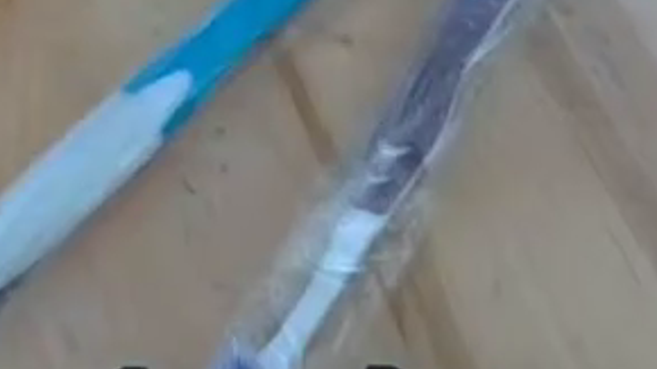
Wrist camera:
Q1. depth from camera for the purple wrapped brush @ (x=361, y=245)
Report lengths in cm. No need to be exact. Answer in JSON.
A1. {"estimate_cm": 13}

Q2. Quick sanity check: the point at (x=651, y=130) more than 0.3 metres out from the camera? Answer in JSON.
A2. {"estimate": false}

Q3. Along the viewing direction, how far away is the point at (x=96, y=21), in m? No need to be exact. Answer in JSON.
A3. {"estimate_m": 0.15}

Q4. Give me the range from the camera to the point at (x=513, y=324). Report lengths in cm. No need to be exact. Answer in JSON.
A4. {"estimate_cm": 13}

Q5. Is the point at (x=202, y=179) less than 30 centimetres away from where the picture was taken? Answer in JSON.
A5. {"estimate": true}

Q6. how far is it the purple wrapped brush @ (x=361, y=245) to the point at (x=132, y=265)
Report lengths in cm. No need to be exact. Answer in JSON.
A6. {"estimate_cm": 4}

